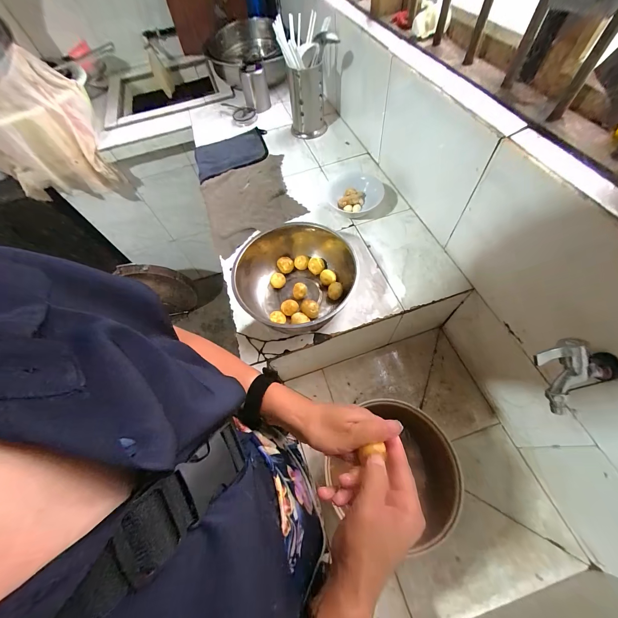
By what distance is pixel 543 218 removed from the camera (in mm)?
357

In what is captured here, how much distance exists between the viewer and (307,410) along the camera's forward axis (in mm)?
297

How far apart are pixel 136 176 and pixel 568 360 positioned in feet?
4.09

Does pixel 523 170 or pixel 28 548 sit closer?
pixel 28 548

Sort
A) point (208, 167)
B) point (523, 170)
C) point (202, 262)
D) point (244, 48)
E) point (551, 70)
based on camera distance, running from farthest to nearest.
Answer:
point (202, 262) > point (244, 48) > point (208, 167) > point (551, 70) > point (523, 170)

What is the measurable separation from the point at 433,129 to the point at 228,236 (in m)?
0.56

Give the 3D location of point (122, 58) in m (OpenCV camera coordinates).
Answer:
(-0.703, -0.945, 0.988)

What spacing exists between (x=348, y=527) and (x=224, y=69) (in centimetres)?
122.3

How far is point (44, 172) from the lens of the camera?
2.591 feet

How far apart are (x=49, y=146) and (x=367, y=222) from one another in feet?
3.04

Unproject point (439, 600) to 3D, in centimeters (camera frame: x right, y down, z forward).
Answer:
(22.8, 51.0, 45.8)

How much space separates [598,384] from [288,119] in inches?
38.40

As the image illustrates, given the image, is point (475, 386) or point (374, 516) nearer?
point (374, 516)

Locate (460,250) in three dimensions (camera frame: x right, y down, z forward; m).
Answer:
(0.313, -0.120, 0.539)

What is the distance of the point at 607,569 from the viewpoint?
0.42 m

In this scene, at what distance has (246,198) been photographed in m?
0.70

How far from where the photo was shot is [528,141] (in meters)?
0.36

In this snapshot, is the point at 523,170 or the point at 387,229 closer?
the point at 523,170

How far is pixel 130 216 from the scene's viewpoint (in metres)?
1.08

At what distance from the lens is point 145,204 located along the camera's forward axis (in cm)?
104.7

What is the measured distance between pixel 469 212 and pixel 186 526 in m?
0.58

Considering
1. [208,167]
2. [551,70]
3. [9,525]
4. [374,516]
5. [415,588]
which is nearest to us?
[9,525]

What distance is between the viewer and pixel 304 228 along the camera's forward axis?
543mm
